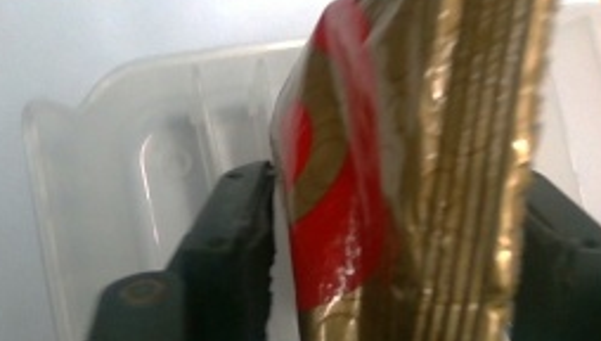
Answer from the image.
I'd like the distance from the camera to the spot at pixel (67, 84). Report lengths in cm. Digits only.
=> 22.4
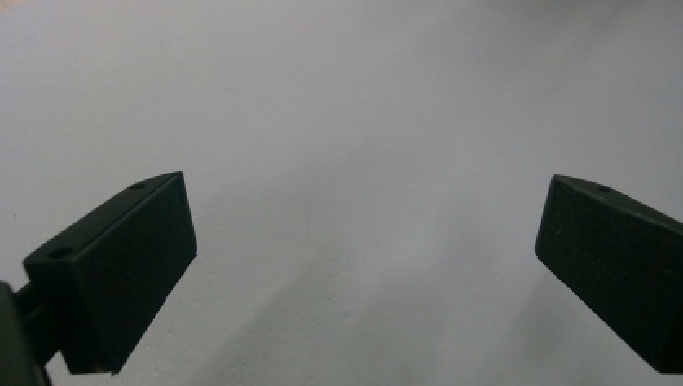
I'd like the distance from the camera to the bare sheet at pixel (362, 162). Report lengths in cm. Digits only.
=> 16.5
